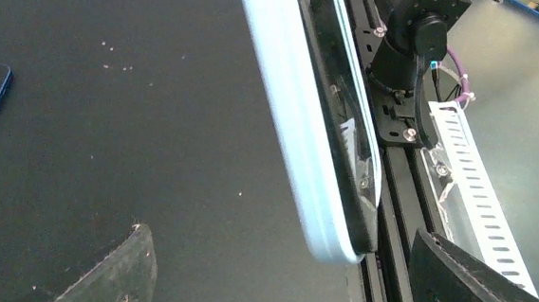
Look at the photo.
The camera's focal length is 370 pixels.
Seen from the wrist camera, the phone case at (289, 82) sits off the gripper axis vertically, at 1.6 inches up.
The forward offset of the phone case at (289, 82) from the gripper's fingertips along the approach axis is 0.6 inches.
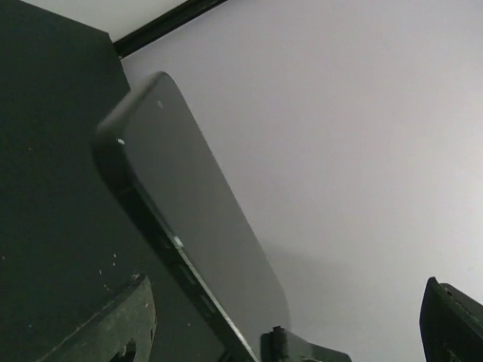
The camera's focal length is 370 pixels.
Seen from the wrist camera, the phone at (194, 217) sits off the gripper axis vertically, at 0.2 inches up.
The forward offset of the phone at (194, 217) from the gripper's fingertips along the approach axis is 1.2 inches.
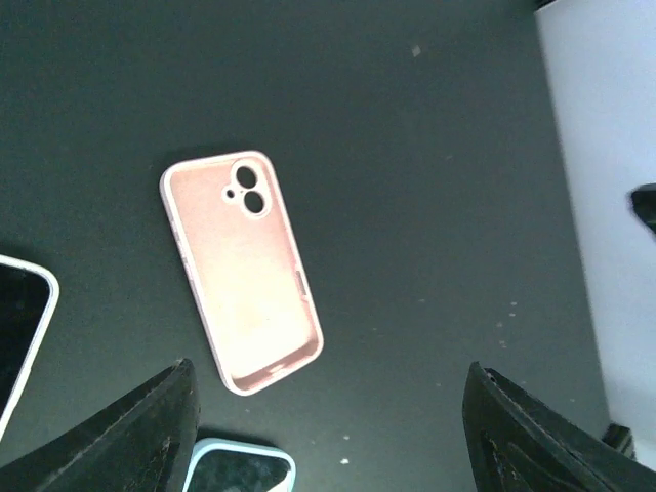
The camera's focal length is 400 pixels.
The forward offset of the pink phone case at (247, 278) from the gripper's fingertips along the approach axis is 6.3 inches.
